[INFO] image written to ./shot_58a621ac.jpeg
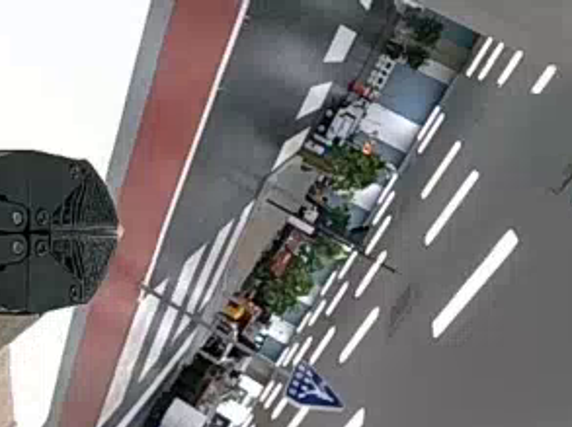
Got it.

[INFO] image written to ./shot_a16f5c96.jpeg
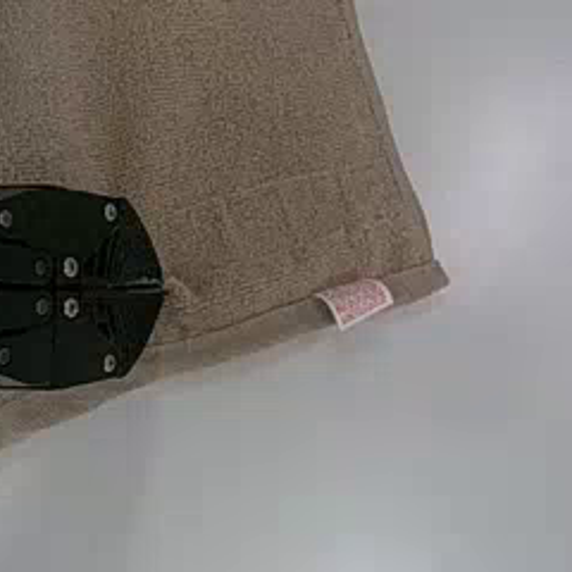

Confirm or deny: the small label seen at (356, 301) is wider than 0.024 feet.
Yes

